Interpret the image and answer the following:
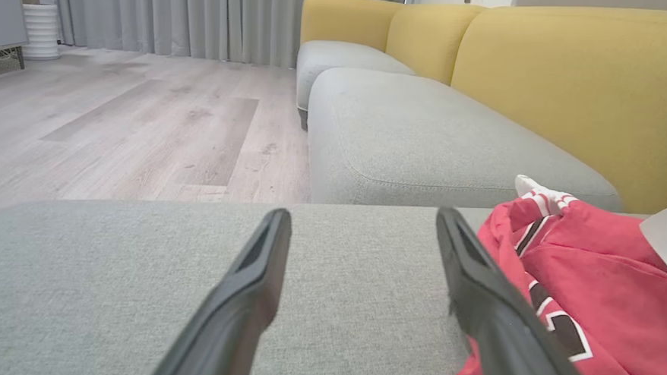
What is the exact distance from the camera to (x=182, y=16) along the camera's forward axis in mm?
3216

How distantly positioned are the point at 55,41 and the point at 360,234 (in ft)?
10.335

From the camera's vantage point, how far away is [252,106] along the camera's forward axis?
6.891 ft

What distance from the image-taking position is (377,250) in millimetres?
328

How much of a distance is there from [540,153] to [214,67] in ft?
9.127

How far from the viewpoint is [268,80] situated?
2.802 meters

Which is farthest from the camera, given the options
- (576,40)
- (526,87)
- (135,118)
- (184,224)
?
(135,118)

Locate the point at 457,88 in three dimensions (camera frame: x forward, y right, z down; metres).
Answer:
(1.521, 0.521, -0.416)

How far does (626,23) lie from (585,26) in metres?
0.118

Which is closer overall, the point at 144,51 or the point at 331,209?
the point at 331,209

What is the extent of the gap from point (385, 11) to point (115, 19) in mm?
2272

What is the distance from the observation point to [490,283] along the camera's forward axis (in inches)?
3.01

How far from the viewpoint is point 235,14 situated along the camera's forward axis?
324.8 centimetres

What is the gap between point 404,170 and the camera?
0.610 m

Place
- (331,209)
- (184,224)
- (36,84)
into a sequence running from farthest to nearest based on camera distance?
(36,84)
(331,209)
(184,224)

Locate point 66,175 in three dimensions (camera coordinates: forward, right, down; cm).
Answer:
(118.4, -82.1, -3.6)

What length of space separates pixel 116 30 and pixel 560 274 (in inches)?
150.55

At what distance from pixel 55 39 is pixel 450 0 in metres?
2.673

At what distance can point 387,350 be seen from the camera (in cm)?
22.7

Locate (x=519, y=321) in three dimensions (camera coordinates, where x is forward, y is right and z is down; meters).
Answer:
(0.068, 0.036, 0.026)

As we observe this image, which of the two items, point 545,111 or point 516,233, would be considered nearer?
point 516,233

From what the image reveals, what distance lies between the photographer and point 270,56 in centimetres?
342.3

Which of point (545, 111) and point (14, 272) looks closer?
point (14, 272)
